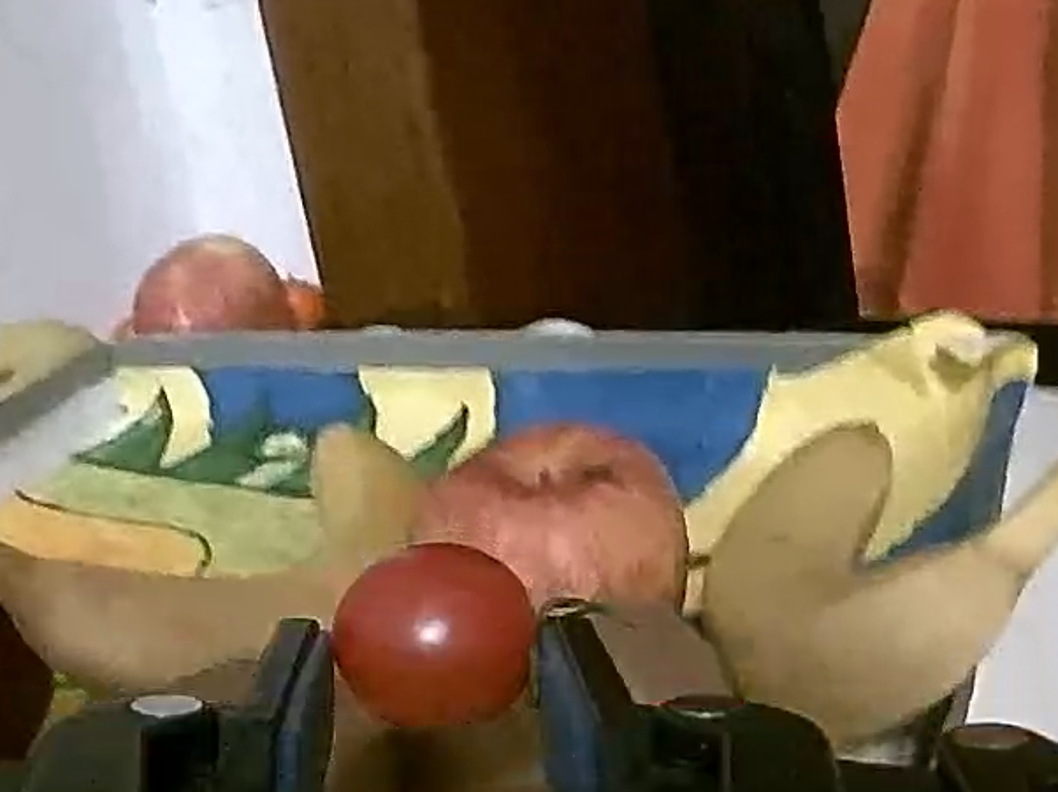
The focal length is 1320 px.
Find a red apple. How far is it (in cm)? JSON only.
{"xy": [572, 513], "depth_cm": 28.9}
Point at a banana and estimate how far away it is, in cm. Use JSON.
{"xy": [860, 604], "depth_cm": 21.9}
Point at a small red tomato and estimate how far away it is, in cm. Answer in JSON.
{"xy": [436, 636], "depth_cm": 13.9}
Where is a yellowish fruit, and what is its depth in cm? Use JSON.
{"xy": [34, 355], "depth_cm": 51.6}
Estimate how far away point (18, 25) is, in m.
0.54
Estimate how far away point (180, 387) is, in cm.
51.9
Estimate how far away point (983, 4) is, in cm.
60.8
